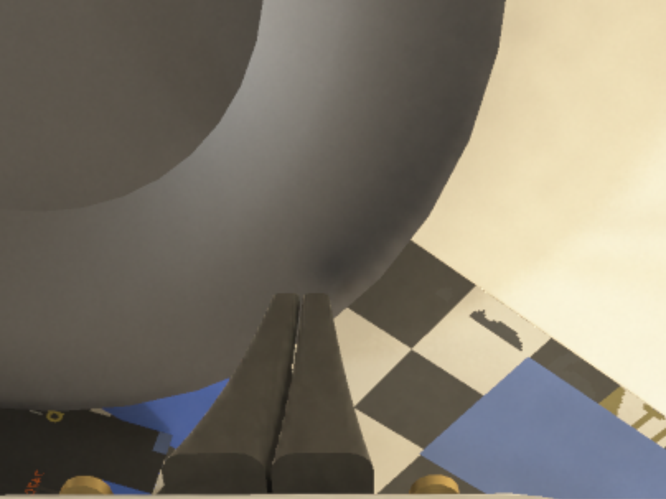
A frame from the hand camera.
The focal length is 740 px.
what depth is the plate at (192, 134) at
12.7 centimeters.
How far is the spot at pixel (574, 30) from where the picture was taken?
11.8 centimeters.
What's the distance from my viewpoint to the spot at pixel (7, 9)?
11.9 centimeters.
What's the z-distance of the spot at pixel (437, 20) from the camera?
10.3 centimeters.
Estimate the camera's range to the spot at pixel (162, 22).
11.8 centimeters.
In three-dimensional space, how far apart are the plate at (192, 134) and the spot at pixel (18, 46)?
3.0 centimeters.
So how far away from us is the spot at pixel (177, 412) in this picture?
16.5 centimeters.
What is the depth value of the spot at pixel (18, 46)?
12.2 centimeters.
